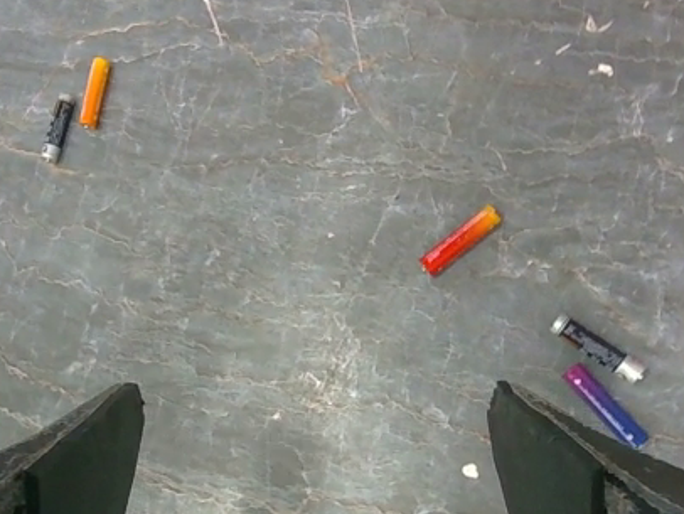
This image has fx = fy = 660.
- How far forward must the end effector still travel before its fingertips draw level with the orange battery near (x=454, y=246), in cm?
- roughly 14.4 centimeters
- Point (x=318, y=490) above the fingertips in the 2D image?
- no
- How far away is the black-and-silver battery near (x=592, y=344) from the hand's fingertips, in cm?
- roughly 18.4 centimeters
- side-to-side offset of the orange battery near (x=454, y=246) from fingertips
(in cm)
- right by 6.7 centimeters
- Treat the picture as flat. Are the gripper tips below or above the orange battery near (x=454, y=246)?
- below
